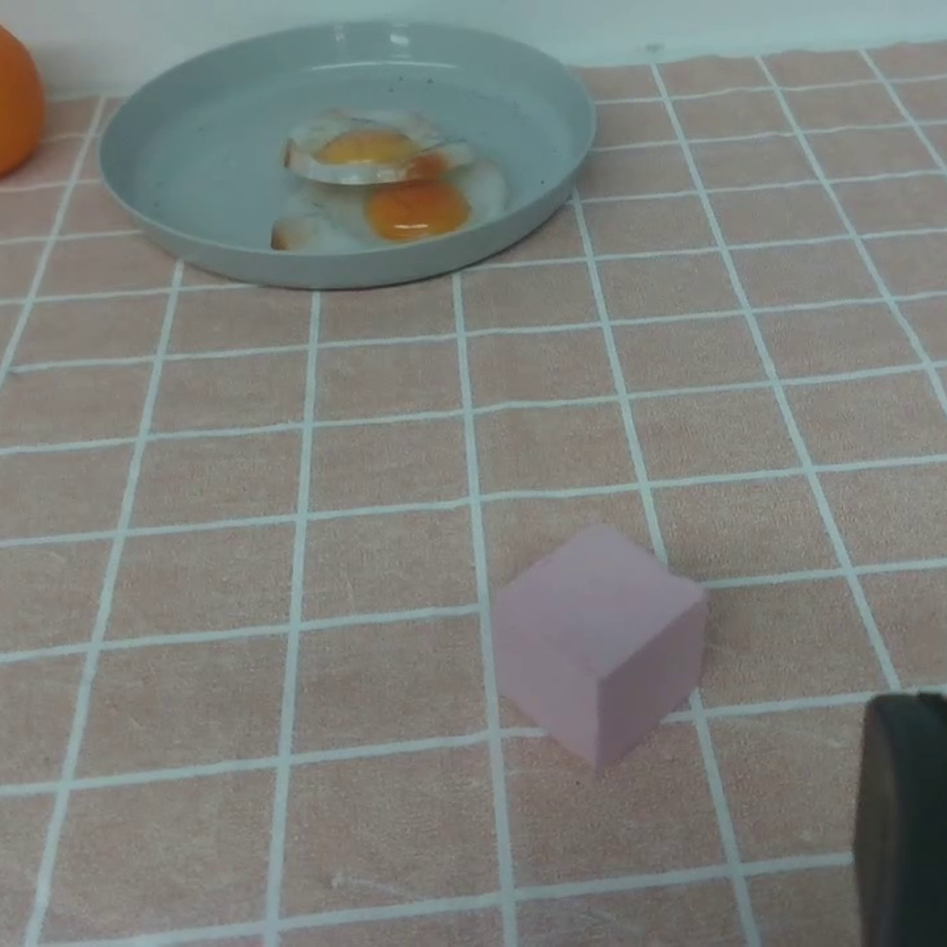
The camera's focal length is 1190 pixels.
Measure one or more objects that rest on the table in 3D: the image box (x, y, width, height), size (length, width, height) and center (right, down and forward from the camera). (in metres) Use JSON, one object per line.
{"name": "pink cube", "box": [492, 526, 214, 243], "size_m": [0.036, 0.035, 0.036], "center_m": [0.028, 0.042, 0.268]}

